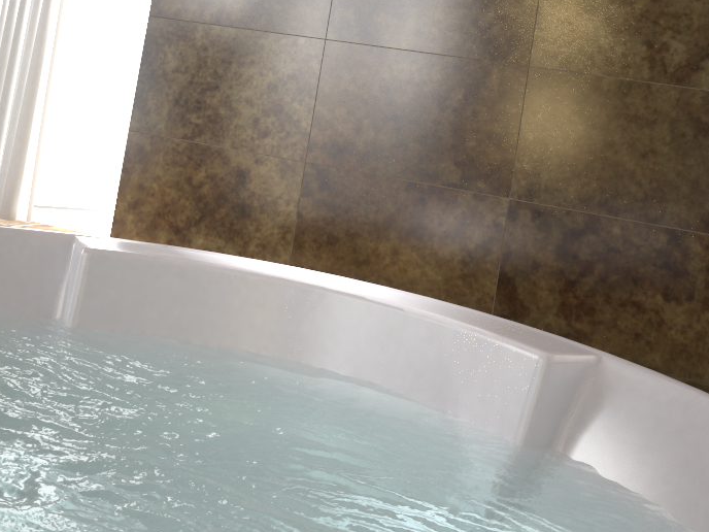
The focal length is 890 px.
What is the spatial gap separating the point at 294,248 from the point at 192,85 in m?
0.58

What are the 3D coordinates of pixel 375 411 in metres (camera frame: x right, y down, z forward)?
(0.03, 0.21, 1.41)

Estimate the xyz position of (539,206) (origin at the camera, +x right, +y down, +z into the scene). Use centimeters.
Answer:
(49, -15, 236)

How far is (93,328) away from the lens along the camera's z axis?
5.23 ft

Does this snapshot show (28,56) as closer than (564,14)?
No

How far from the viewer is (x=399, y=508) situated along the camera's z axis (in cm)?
109

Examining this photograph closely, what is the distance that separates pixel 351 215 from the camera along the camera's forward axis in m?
2.52

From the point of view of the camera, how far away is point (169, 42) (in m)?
2.64

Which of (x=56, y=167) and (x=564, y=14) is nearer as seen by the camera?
(x=564, y=14)

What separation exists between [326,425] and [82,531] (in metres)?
0.47

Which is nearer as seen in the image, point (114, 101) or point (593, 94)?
point (593, 94)

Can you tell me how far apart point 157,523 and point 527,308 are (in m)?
1.58

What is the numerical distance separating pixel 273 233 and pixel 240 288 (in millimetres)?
978

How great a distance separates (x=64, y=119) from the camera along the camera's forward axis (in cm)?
349

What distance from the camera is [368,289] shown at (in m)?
1.63

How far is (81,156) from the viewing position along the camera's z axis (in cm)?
358

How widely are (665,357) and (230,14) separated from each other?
152 cm

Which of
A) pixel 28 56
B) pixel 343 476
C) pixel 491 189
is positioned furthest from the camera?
pixel 28 56

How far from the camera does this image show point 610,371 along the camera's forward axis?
4.55ft

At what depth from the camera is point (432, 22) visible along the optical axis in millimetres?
2390

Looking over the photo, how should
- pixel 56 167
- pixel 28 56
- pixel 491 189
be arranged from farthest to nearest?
pixel 56 167 → pixel 28 56 → pixel 491 189

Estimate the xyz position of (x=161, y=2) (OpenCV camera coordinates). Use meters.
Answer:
(-0.60, -0.79, 2.64)

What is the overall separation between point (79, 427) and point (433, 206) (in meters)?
1.44
